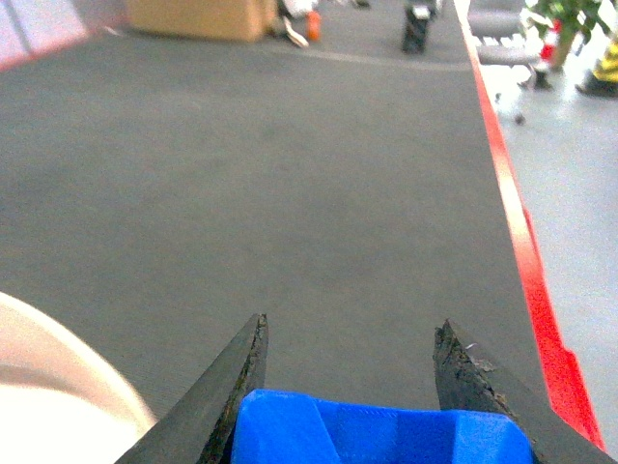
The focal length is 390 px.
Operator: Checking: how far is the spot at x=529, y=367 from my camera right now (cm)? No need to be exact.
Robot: ~40 centimetres.
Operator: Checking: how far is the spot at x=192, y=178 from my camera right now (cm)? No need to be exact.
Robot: ~66 centimetres.
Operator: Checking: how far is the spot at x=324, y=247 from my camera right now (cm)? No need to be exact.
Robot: ~54 centimetres.
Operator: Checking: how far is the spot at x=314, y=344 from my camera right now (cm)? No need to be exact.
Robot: ~41 centimetres.
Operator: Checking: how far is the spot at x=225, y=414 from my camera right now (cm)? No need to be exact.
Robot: ~7 centimetres.
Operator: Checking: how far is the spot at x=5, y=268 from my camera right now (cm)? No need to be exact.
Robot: ~47 centimetres.
